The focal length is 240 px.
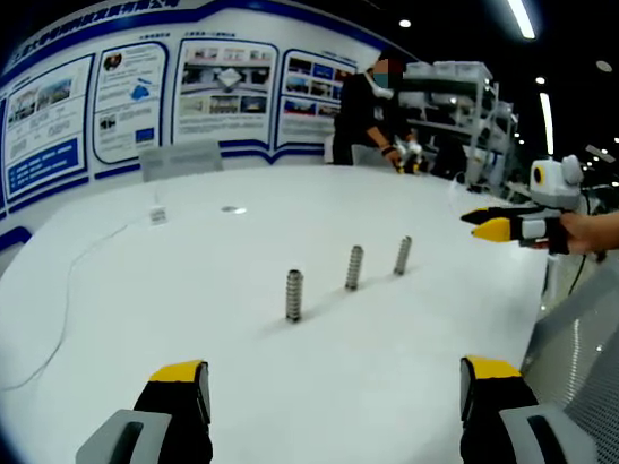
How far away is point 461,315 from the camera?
0.803 feet

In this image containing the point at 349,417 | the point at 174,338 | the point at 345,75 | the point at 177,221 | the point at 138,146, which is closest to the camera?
the point at 349,417

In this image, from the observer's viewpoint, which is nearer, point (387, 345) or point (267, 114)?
point (387, 345)

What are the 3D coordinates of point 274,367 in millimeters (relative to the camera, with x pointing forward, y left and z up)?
(182, 33, -116)

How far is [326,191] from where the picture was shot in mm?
757

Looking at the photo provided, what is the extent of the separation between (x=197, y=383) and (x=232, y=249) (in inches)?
12.04

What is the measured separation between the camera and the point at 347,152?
5.005 feet

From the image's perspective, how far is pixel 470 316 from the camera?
0.24m

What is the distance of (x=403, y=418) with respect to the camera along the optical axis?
134 millimetres

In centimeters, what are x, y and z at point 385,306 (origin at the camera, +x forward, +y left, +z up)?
(26.5, -9.0, -8.8)

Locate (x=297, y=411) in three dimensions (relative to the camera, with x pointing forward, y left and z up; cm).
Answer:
(14.3, 1.3, -13.4)

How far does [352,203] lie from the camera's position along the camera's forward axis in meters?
0.65

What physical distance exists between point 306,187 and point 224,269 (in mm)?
532

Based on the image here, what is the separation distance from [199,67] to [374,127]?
62.74 inches

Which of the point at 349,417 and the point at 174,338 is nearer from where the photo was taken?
the point at 349,417

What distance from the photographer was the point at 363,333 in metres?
0.22

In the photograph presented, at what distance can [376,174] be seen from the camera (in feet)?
4.02

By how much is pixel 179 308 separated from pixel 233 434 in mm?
159

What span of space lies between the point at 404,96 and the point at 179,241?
3.38 meters

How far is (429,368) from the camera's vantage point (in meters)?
0.18

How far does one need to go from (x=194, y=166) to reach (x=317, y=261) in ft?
3.15

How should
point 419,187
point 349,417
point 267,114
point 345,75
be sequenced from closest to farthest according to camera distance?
point 349,417 < point 419,187 < point 267,114 < point 345,75
